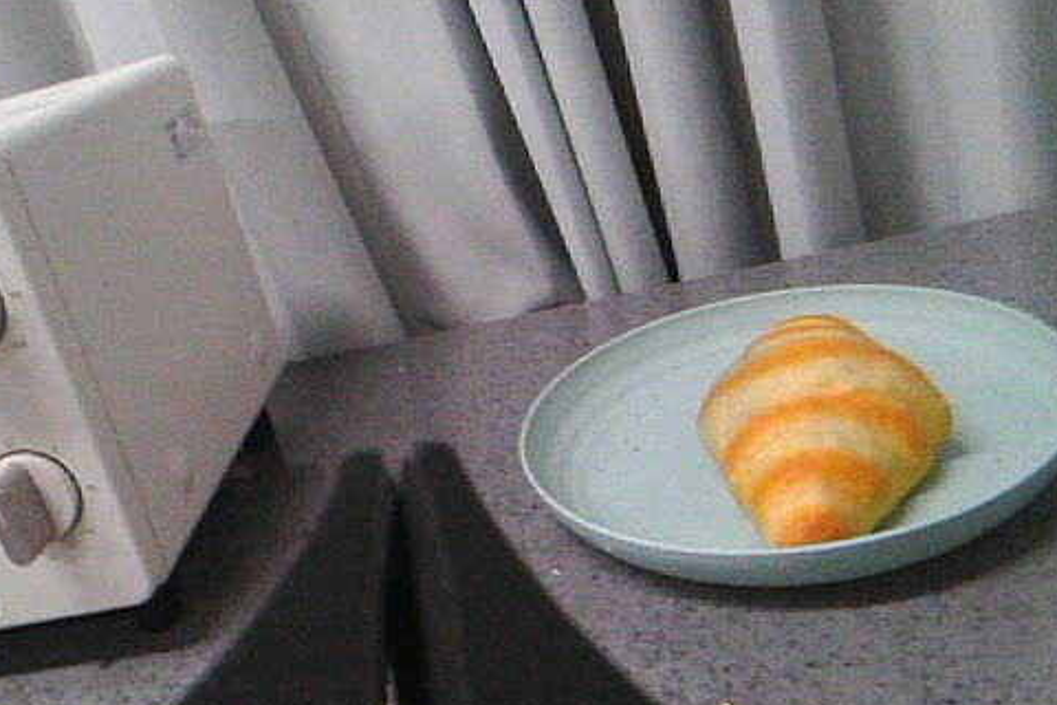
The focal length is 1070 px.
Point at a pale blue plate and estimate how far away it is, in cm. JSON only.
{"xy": [615, 457], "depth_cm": 45.5}
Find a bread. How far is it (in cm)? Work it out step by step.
Location: (822, 424)
Edge pixels: (747, 506), (893, 350)
Size in pixels = √((893 - 747)² + (506 - 350)²) = 214 px
Real size ≈ 7.5 cm
Depth = focal length · real size / size in pixels = 1070 · 7.5 / 214 = 37.5 cm
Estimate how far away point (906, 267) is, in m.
0.557
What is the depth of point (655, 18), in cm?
58.5
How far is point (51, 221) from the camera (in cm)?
38.7
